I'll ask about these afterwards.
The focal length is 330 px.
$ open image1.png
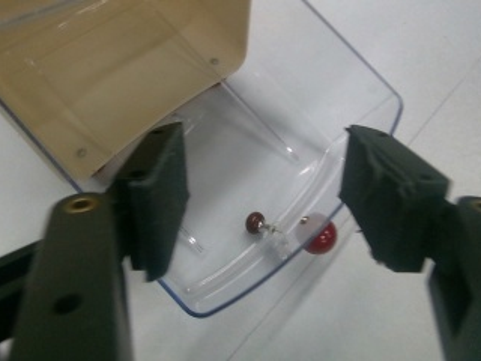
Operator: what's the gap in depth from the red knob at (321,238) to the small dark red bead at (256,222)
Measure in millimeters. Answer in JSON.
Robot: {"value_mm": 34}
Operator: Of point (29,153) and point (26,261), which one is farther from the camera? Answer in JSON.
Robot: {"value": "point (29,153)"}
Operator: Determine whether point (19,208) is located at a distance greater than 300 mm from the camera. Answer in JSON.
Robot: {"value": false}
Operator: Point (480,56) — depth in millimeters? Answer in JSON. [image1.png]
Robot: {"value_mm": 237}
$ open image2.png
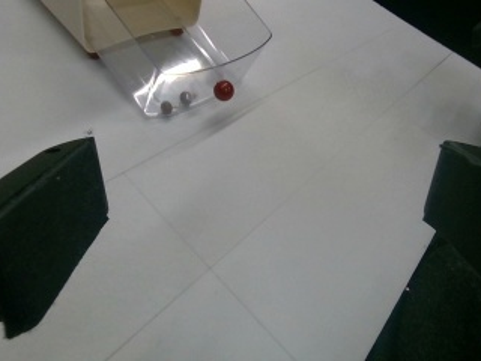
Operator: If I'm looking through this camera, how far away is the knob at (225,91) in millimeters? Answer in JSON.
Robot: {"value_mm": 267}
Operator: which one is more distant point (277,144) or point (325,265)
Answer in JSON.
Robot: {"value": "point (277,144)"}
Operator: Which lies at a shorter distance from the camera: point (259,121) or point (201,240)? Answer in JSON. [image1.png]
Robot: {"value": "point (201,240)"}
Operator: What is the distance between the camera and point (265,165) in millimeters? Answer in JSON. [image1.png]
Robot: {"value_mm": 189}
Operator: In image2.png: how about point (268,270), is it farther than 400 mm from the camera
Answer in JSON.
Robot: {"value": false}
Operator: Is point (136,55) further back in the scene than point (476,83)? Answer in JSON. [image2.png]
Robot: {"value": false}
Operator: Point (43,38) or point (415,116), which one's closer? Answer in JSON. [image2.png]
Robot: {"value": "point (43,38)"}
